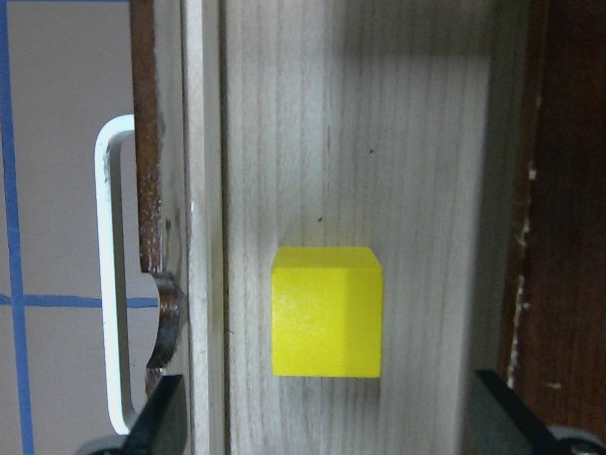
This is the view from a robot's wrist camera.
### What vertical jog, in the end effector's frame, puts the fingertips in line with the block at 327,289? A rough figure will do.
2 cm up

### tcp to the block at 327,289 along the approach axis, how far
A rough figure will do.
4 cm

